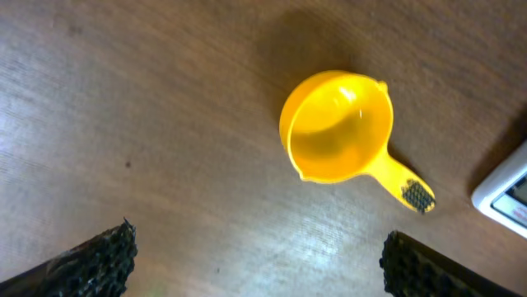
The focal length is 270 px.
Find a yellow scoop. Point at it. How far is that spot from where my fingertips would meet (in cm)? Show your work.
Where the fingertips would meet: pixel (261, 243), depth ≈ 9.5 cm
Yellow scoop: pixel (338, 111), depth ≈ 17.4 cm
Ahead = object depth - fingertip depth = 17.4 - 9.5 = 7.9 cm
Right of the fingertips ≈ 4.9 cm
Down from the fingertips ≈ -5.8 cm
Total distance = √(ahead² + right² + down²) = √(7.9² + 4.9² + (-5.8)²) = 11.0 cm
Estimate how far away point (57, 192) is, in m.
0.175
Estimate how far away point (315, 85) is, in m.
0.142
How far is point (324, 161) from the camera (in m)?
0.172
